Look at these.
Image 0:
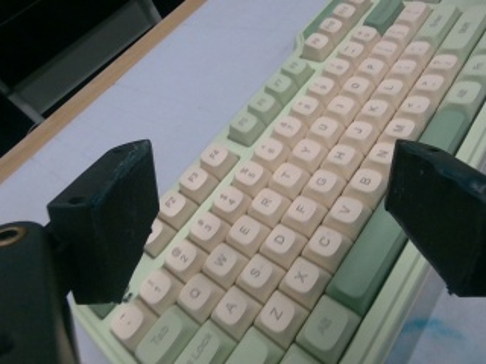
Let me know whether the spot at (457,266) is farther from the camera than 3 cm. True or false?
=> True.
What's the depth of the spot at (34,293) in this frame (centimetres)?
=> 5.5 cm.
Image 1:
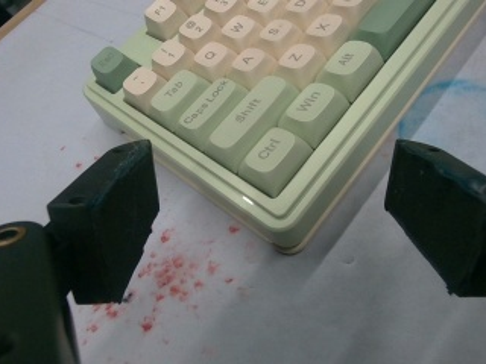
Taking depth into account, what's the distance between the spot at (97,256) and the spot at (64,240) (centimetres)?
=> 0.8 cm.
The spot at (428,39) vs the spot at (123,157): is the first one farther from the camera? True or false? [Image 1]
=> True.
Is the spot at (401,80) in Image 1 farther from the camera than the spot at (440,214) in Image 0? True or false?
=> True.
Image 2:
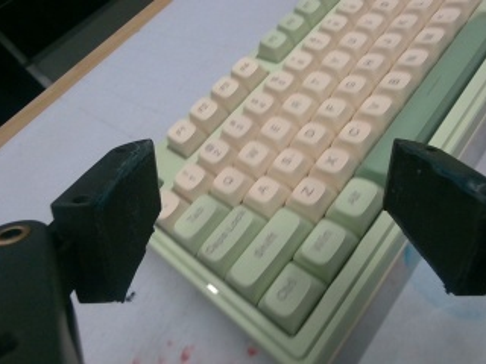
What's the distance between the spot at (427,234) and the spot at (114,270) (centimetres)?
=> 8.5 cm.
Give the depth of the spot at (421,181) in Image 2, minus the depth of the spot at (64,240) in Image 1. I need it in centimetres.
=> 2.1 cm.
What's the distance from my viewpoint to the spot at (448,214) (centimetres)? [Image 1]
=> 8.7 cm.
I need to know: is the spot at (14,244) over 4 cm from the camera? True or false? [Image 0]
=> True.
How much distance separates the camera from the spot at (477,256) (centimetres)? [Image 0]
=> 7.7 cm.
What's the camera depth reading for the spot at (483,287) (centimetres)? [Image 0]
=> 8.0 cm.
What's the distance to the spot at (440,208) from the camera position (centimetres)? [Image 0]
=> 8.9 cm.
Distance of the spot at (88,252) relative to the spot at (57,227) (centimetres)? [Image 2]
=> 0.9 cm.
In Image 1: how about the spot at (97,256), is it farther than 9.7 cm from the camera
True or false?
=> False.
